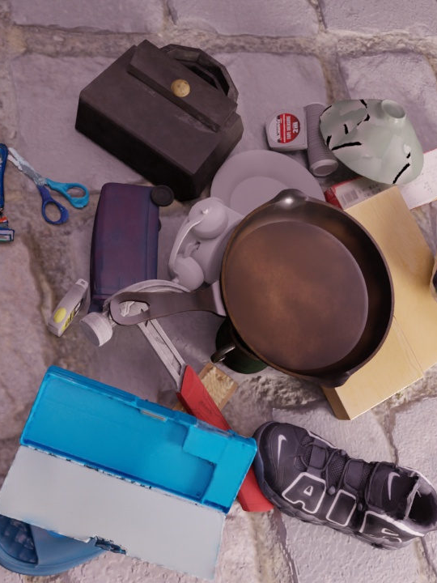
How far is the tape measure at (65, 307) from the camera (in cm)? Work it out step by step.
Endpoints: (87, 281), (51, 333)
Actual size ≈ 7.6 cm
Size in pixels = √((87 − 51)² + (333 − 281)²) = 63 px
Focal length ≈ 740 px
Distance from the camera = focal length × actual size ÷ size in pixels = 740 × 7.6 ÷ 63 = 89.3 cm
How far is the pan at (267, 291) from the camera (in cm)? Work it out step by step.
Endpoints: (120, 291), (365, 365)
Actual size ≈ 30.3 cm
Size in pixels = √((365 − 120)² + (365 − 291)²) = 256 px
Distance from the camera = focal length × actual size ÷ size in pixels = 740 × 30.3 ÷ 256 = 87.6 cm
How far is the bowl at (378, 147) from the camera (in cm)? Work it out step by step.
Endpoints: (324, 142), (419, 142)
Actual size ≈ 13.8 cm
Size in pixels = 419 − 324 = 95 px
Distance from the camera = focal length × actual size ÷ size in pixels = 740 × 13.8 ÷ 95 = 107.5 cm
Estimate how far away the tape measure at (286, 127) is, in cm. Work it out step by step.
Endpoints: (286, 109), (286, 151)
Actual size ≈ 6.2 cm
Size in pixels = 151 − 109 = 42 px
Distance from the camera = focal length × actual size ÷ size in pixels = 740 × 6.2 ÷ 42 = 109.2 cm
